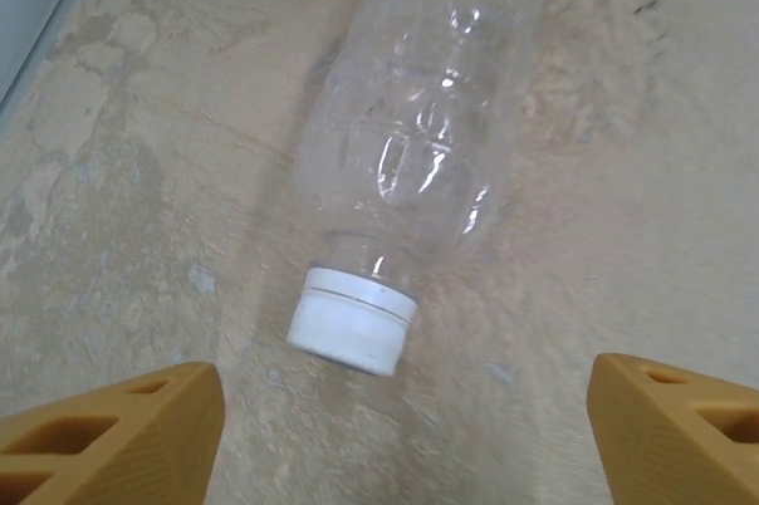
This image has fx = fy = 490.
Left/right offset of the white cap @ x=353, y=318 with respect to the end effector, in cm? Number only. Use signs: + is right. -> -1.2
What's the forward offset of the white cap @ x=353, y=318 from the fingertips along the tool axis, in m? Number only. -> 0.025
